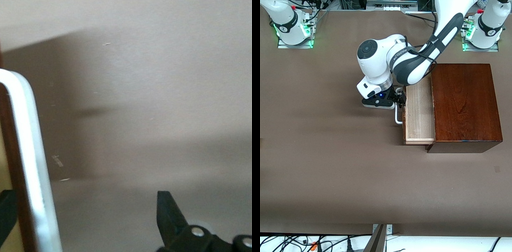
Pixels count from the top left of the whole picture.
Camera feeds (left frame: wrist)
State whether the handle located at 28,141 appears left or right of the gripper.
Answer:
left
